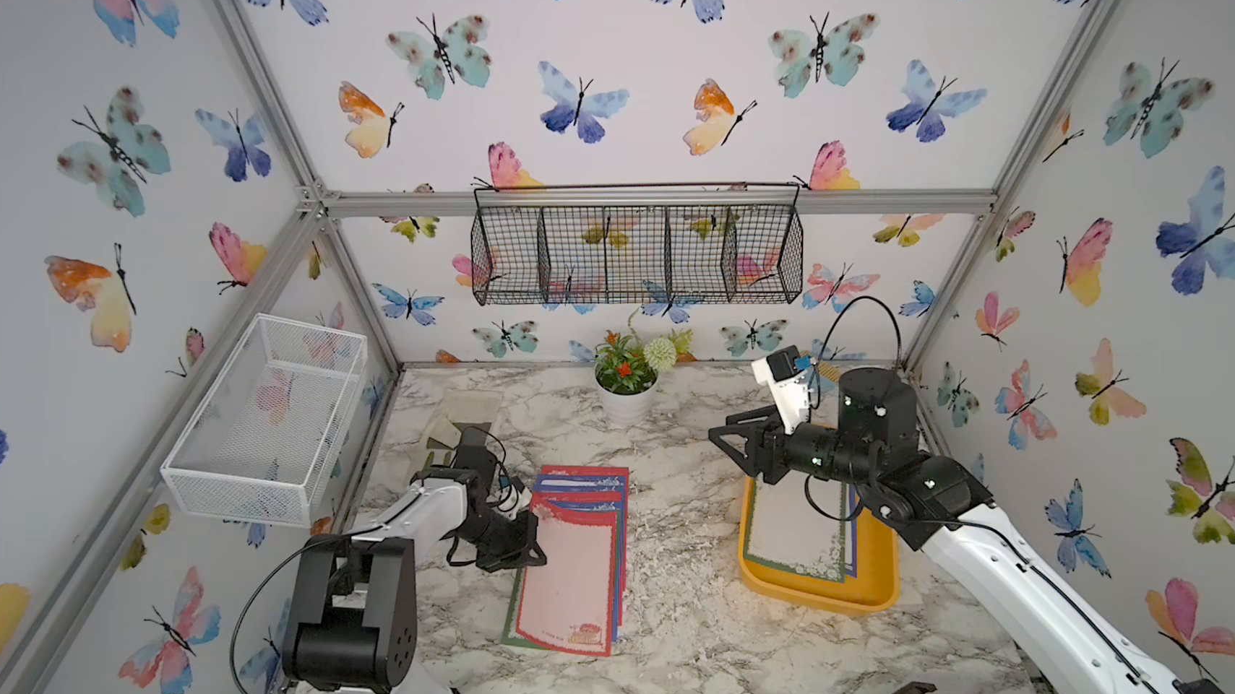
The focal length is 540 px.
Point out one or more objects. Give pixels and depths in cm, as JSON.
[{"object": "potted flower plant", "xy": [627, 369], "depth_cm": 101.2}]
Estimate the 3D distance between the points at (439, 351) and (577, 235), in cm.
47.0
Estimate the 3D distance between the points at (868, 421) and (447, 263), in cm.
84.5
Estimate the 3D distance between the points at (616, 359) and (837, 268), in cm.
48.9
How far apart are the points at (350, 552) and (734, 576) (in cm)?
62.1
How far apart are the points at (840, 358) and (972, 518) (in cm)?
83.9
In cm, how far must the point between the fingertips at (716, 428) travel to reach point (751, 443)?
8.2
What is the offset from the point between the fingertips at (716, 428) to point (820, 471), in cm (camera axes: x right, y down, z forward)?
9.8, 4.5, -9.5
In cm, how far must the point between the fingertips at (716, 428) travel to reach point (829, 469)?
14.9
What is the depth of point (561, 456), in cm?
107.6
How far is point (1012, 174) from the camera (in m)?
0.903
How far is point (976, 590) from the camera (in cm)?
47.7
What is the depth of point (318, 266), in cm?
100.0
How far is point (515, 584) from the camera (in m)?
0.897
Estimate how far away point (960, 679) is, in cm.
82.1
